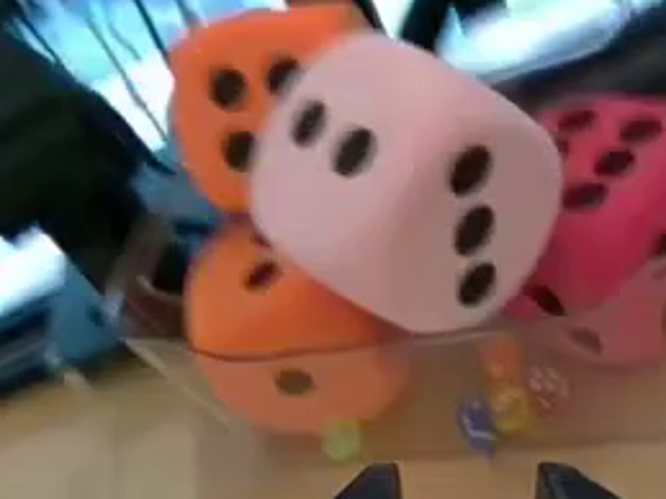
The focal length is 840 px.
[request] Give me the width of the pink die seen at (410, 168), please.
[reply] approximately 104 mm
[request] Which is farther out, the orange dice seen at (302, 363) or the pink die seen at (410, 168)?
[reply] the orange dice
